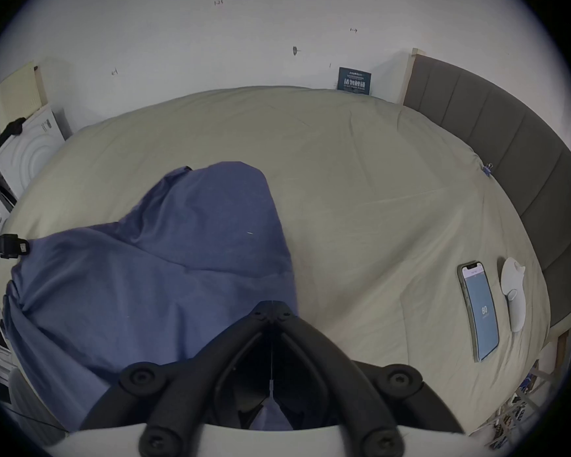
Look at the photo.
### Estimate the true distance between the point at (x=127, y=161) and the point at (x=304, y=104). A rough figure will do.
about 49 cm

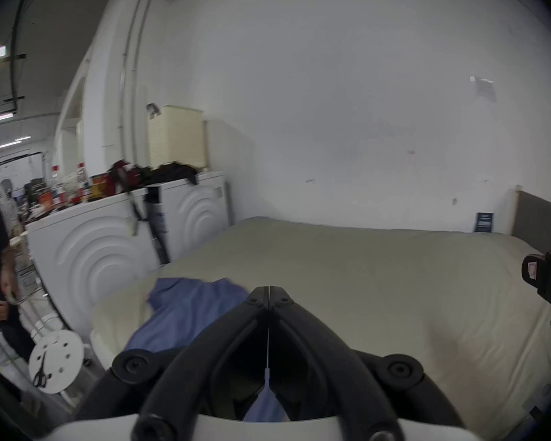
### Estimate the true distance between the point at (x=332, y=278) and the point at (x=331, y=144). A rough figure will do.
about 81 cm

